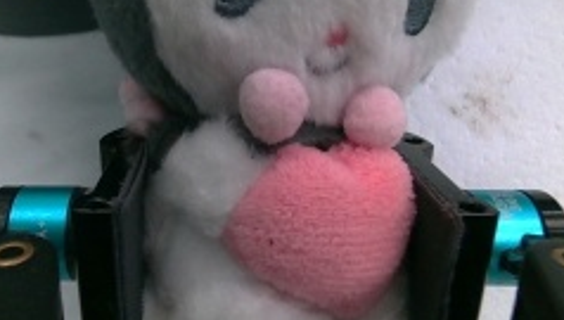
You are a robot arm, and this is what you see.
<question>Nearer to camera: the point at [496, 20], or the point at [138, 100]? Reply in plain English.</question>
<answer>The point at [138, 100] is in front.</answer>
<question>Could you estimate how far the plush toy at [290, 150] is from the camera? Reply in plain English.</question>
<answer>Roughly 6.5 centimeters.</answer>
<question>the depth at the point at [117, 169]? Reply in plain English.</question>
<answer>About 7.5 centimeters.</answer>
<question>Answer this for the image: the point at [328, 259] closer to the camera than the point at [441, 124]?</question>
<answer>Yep</answer>
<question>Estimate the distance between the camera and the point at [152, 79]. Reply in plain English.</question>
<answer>Depth: 6.6 centimeters.</answer>
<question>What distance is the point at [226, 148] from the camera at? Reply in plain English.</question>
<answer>About 6.4 centimeters from the camera.</answer>
